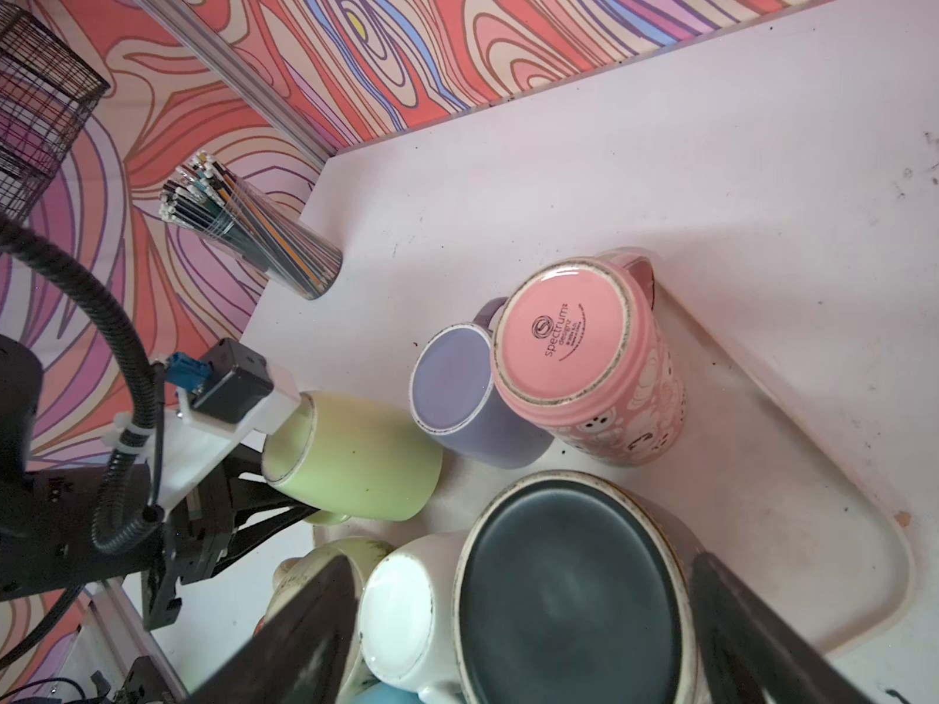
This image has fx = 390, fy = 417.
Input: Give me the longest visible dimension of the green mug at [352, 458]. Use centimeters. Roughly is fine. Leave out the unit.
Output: 12
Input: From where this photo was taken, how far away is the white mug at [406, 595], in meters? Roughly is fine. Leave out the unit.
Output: 0.20
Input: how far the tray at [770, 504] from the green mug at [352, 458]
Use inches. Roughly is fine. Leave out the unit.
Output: 10
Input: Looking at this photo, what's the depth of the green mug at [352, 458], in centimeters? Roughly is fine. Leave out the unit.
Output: 26
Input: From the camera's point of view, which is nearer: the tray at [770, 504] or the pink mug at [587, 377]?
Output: pink mug
